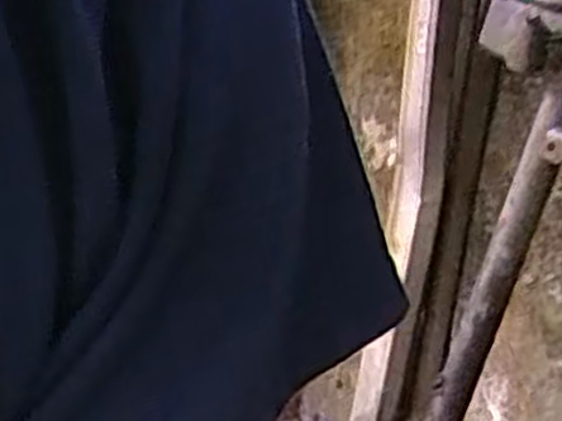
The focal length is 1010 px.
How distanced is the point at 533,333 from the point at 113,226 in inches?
46.29

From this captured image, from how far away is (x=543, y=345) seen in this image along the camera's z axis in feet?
4.263

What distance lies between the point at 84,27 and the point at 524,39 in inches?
33.78

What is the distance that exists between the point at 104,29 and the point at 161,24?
0.012 metres

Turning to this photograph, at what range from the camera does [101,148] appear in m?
0.212

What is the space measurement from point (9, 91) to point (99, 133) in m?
0.020

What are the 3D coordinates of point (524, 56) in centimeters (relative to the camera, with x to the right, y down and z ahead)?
(24.5, -15.5, 100.5)

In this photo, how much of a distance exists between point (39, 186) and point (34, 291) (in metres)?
0.023

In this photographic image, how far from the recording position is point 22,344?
219 millimetres

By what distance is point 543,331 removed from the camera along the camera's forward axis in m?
1.296

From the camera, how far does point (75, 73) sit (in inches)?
8.23

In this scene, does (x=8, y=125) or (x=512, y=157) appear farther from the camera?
(x=512, y=157)

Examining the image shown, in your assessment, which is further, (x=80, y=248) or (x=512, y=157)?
(x=512, y=157)

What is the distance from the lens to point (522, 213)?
1102 mm

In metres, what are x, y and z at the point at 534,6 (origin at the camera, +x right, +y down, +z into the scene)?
(0.257, -0.206, 1.013)

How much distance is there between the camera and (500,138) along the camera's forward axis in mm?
1238

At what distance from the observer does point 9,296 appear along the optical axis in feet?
0.691

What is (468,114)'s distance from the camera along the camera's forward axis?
1.290 m

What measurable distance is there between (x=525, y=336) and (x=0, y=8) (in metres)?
1.223

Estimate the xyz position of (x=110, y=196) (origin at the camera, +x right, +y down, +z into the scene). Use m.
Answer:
(-0.036, -0.003, 0.215)
